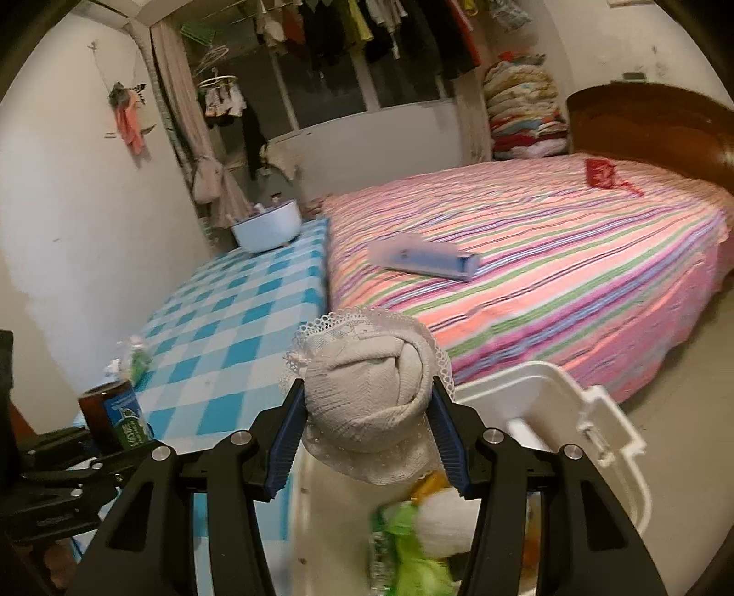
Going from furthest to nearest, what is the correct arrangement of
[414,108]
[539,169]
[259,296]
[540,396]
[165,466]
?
[414,108], [539,169], [259,296], [540,396], [165,466]

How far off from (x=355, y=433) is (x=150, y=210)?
1.448 m

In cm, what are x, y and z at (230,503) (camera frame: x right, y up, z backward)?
(-3.1, -4.5, -4.5)

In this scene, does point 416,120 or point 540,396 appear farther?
point 416,120

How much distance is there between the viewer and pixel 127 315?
0.743m

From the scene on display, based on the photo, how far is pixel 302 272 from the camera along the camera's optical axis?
0.557 metres

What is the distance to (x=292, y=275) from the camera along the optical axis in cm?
55.4

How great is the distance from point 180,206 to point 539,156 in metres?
2.629

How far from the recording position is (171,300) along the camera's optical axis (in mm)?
738

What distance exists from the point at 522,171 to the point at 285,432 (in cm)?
133.1

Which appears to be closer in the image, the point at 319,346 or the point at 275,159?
the point at 319,346

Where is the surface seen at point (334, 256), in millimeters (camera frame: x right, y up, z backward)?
(-73, 93, -633)

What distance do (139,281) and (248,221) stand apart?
1.940 feet

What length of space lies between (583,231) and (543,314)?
0.795ft

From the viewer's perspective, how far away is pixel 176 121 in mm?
1218

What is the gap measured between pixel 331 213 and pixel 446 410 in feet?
3.734

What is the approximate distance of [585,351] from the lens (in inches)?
12.42

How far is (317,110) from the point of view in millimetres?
2248

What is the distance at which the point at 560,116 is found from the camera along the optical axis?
166.6 centimetres

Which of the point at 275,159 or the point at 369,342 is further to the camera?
the point at 275,159

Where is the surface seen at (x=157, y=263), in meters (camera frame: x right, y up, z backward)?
(-0.935, 0.168, -1.005)

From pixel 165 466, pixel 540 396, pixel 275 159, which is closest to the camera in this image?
pixel 165 466

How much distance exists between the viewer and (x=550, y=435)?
0.613ft
